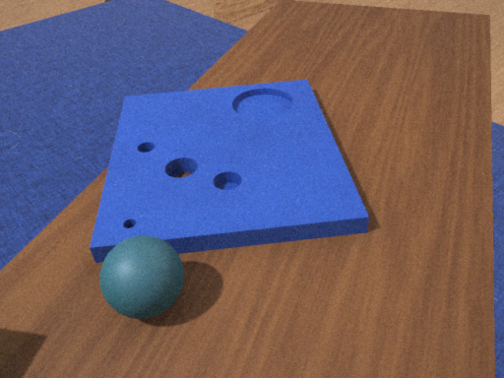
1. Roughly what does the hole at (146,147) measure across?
13 millimetres.
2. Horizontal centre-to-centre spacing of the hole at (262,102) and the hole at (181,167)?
99 millimetres.
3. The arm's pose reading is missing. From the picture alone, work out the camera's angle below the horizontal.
40°.
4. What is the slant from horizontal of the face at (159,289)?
69°.
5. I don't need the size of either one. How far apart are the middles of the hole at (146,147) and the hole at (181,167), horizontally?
38 millimetres.
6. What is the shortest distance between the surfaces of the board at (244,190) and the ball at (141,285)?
12 millimetres.
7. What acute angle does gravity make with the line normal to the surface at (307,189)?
0°.
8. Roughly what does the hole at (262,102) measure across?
49 millimetres.
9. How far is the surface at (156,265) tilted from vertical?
51°.
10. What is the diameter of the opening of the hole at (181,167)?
22 millimetres.
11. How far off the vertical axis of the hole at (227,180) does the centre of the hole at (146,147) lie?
72 millimetres.
